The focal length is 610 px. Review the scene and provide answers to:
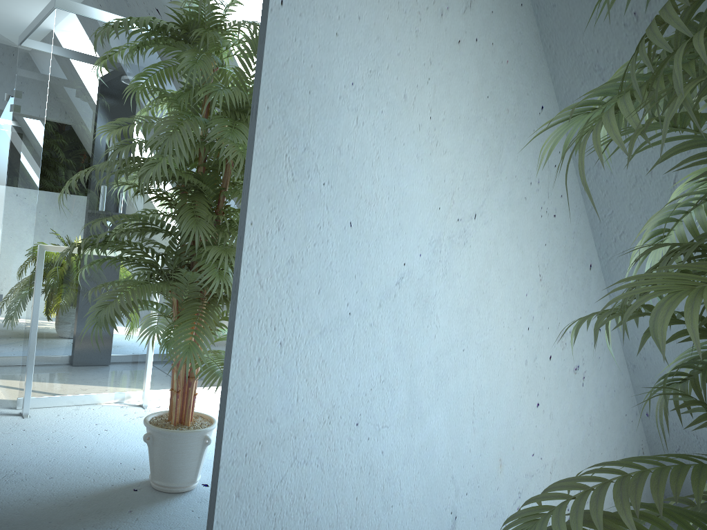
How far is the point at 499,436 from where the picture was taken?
1965mm

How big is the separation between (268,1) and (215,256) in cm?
57

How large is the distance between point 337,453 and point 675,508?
0.95 m

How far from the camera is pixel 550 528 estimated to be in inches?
28.3

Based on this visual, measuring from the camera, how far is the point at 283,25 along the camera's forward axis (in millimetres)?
1355

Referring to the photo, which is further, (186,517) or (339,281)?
(339,281)

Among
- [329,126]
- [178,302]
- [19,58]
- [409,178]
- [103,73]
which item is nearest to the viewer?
[19,58]

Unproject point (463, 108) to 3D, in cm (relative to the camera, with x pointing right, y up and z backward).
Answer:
(31, 44, -173)

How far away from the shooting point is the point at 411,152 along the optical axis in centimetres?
162

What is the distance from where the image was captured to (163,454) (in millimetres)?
1293

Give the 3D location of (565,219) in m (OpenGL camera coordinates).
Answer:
(0.72, 0.16, -2.08)

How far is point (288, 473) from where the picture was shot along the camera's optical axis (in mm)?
1474

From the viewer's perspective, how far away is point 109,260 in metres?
1.19

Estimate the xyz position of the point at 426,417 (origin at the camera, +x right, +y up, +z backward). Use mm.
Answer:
(208, -435, -1749)

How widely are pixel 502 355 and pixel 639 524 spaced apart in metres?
1.25

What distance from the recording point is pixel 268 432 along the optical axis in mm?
1429

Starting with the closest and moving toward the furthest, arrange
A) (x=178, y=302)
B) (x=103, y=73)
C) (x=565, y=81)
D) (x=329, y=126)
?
(x=103, y=73) < (x=178, y=302) < (x=329, y=126) < (x=565, y=81)

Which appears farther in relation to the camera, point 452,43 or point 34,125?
point 452,43

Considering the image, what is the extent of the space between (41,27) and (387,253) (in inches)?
35.9

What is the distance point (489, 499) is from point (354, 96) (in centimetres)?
133

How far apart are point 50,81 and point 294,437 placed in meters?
0.93

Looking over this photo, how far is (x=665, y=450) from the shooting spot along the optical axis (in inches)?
99.6

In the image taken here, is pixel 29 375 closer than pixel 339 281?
Yes
